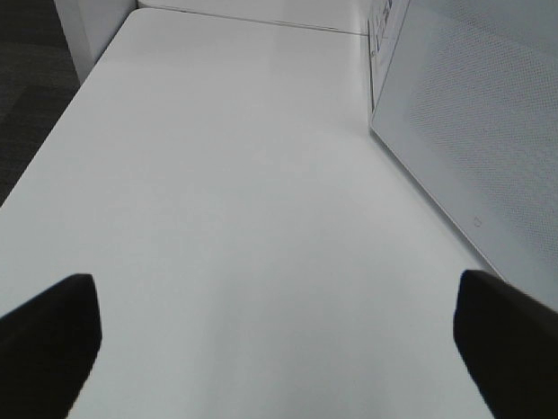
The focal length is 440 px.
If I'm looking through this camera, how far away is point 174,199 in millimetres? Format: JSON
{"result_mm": 465}
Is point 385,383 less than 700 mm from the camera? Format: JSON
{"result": true}
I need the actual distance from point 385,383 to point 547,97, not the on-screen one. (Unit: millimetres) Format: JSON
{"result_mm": 246}
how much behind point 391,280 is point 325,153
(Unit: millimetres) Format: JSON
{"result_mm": 105}
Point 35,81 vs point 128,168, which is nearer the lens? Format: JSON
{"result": "point 128,168"}
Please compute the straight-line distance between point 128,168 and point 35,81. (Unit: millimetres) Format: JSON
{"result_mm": 1783}
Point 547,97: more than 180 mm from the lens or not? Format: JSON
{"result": true}
